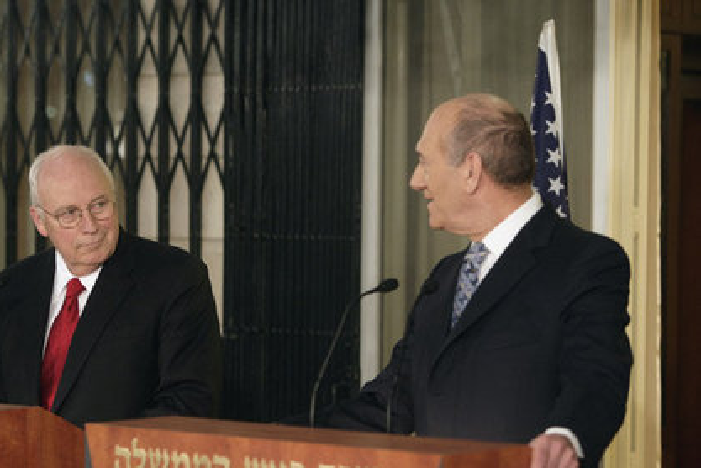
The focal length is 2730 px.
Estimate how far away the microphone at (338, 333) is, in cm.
488.3
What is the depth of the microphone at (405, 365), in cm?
478.9
